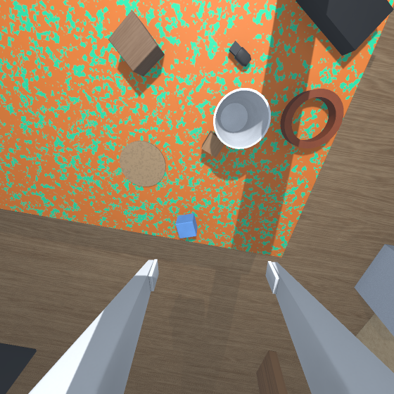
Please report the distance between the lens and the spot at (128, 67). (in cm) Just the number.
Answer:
35.9
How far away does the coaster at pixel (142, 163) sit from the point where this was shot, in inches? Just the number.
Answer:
16.9
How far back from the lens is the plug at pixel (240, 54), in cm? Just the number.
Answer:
32.5
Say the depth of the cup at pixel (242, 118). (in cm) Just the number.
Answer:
37.7
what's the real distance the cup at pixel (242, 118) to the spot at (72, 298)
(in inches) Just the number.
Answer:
91.6
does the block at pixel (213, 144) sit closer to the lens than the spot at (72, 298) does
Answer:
yes
